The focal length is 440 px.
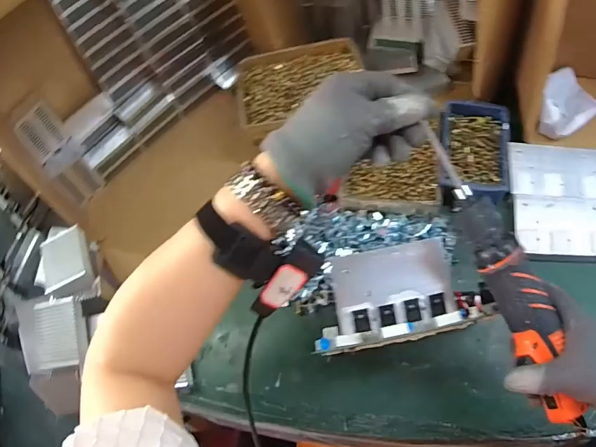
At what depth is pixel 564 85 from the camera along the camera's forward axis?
0.578 m

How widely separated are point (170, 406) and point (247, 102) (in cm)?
40.3

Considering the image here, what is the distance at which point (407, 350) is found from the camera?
49.3 centimetres

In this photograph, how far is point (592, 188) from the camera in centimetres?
50.4

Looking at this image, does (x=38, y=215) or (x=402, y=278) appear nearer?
(x=402, y=278)

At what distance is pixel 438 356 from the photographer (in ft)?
1.588

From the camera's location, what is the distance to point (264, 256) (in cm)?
33.2

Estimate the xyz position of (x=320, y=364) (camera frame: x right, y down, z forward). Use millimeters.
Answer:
(24, 169, 502)

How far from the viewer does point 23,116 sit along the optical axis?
20.91 inches

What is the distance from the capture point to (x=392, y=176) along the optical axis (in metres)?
0.563

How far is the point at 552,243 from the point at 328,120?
367 mm

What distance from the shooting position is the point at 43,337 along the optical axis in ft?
1.599

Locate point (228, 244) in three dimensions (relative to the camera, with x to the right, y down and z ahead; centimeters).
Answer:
(-5.0, 1.6, 31.3)

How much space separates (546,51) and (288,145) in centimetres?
36.8

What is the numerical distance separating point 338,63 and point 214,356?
17.11 inches

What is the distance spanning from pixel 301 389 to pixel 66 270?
0.325 meters

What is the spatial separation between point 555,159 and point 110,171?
67.9 centimetres

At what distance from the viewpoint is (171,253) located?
0.311 meters

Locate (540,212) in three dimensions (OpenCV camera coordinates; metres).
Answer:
(0.313, -0.002, 0.504)
